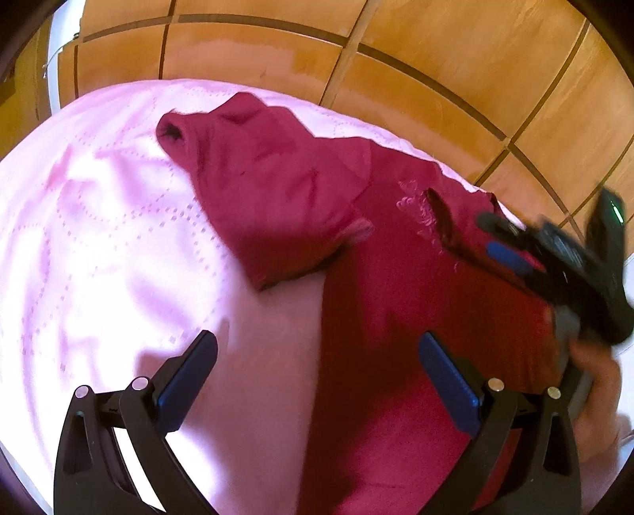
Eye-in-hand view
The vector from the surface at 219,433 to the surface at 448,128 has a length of 55.2 cm.
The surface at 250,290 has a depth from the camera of 15.0 cm.
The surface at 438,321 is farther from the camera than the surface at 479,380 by 10.8 cm.
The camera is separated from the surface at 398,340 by 14.8 cm.
